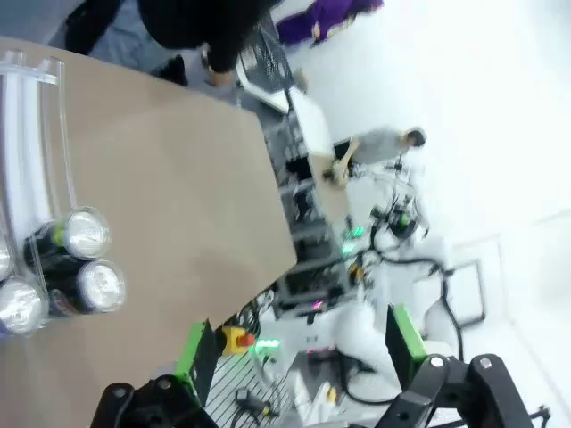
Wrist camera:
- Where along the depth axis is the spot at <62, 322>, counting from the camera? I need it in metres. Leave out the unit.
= 0.355
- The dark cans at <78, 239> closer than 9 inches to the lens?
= no
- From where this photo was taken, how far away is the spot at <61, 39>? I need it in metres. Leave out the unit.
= 1.170
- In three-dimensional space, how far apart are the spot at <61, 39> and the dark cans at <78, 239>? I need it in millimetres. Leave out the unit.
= 1587
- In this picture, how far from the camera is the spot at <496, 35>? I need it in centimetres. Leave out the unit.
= 326.2
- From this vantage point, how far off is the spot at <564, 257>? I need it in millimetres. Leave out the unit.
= 3134
